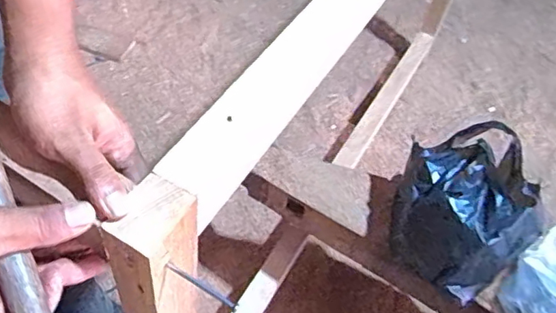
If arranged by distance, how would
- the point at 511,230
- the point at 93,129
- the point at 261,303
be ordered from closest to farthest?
1. the point at 93,129
2. the point at 511,230
3. the point at 261,303

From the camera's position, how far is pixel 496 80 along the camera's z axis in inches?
60.61

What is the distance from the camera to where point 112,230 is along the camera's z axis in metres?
0.34

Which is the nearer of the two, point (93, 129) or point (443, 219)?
point (93, 129)

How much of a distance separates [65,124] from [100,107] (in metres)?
0.03

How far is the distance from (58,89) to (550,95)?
1434mm

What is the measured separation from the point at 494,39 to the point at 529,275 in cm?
113.3

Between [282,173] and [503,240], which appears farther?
[282,173]

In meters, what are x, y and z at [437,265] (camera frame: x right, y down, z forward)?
(0.200, 0.139, 0.716)

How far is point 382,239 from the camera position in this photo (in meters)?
0.80

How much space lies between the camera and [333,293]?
3.563 feet

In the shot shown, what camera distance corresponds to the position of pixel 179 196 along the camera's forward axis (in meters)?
0.36

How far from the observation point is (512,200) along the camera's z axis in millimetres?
663

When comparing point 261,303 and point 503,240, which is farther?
point 261,303

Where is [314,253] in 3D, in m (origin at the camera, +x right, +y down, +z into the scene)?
(0.073, 0.201, 1.139)

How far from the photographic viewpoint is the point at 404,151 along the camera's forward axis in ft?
4.43

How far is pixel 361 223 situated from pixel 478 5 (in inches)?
48.53

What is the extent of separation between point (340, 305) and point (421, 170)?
1.410 ft

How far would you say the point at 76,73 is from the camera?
356mm

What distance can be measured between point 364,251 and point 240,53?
932 mm

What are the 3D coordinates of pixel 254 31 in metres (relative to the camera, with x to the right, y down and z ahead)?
(-0.078, -0.398, 1.684)

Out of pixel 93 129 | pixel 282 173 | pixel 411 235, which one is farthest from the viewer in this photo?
pixel 282 173

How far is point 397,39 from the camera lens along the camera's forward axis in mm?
1718
